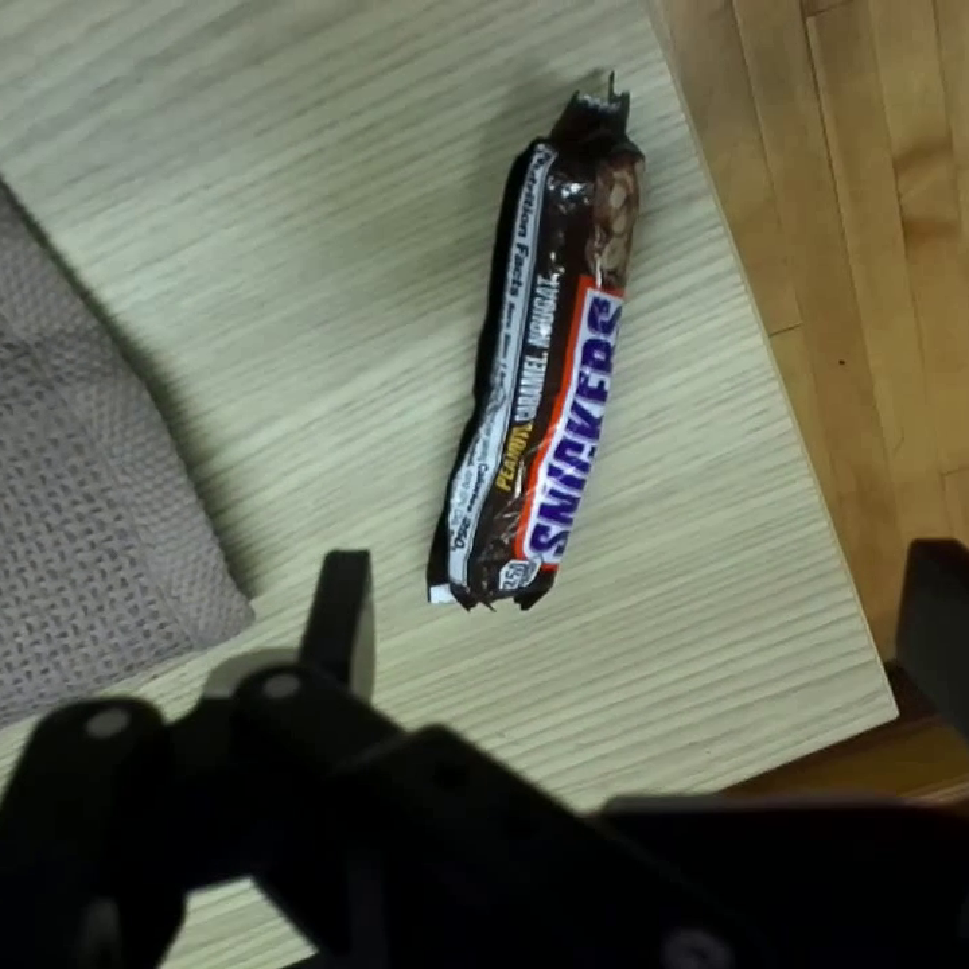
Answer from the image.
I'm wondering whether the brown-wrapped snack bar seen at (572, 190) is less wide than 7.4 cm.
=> yes
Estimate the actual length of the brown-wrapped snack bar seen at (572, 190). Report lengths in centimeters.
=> 12.6 cm
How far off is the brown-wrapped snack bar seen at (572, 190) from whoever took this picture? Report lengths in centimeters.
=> 21.4 cm
